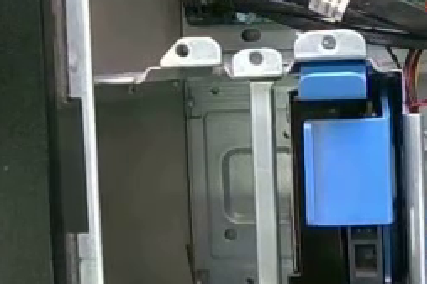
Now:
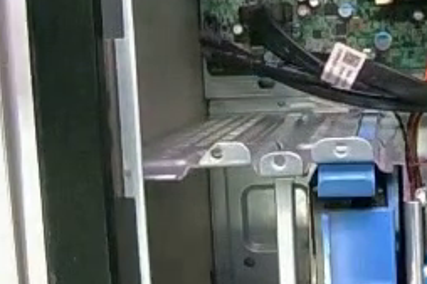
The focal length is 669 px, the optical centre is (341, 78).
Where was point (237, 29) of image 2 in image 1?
out of view
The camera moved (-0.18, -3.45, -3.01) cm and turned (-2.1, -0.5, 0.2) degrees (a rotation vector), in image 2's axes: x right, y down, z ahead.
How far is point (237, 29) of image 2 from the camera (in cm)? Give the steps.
Same point in image 1: out of view, so can't triangulate
Depth ≈ 32.4 cm
